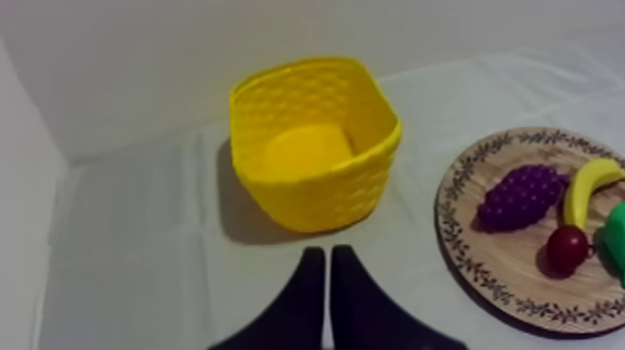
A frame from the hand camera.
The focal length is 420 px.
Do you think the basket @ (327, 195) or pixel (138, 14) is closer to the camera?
The basket @ (327, 195)

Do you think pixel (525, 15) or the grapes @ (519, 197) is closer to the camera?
The grapes @ (519, 197)

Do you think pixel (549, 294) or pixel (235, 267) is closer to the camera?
Pixel (549, 294)

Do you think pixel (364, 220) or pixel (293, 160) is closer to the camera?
Pixel (364, 220)

